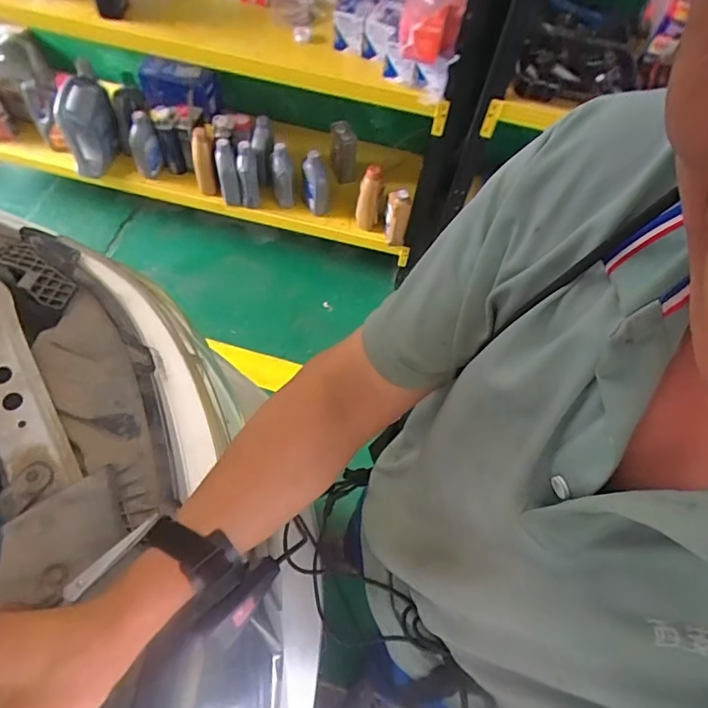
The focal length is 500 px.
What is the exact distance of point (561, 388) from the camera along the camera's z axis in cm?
24.2

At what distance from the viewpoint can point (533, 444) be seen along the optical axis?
256mm

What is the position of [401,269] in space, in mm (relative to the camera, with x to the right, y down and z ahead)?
(172, -306, 1803)

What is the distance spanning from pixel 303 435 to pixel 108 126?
169.6 centimetres

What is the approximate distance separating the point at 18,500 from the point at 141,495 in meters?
0.111

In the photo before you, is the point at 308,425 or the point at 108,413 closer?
the point at 308,425

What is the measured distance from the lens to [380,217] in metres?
1.677

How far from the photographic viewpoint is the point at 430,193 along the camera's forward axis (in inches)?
59.70

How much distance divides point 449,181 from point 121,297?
1167 millimetres

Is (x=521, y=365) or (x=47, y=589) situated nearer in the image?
(x=521, y=365)

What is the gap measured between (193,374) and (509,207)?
0.419 metres

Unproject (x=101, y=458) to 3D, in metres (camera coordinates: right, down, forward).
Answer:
(-0.263, 0.109, 0.518)

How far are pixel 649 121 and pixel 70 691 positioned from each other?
44.6 cm

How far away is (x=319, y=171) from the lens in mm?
1615

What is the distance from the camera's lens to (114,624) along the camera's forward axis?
313 millimetres

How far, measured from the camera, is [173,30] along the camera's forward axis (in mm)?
1168

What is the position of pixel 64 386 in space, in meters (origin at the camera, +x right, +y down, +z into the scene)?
(-0.320, 0.036, 0.549)

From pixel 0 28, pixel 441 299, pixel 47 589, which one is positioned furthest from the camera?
pixel 0 28

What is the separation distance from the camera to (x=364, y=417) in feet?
1.322

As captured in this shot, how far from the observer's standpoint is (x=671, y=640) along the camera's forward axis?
21.3 cm

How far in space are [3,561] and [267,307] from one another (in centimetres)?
149.2

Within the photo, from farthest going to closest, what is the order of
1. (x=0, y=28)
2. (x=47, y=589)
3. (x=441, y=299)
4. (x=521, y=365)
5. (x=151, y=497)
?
(x=0, y=28), (x=151, y=497), (x=47, y=589), (x=441, y=299), (x=521, y=365)
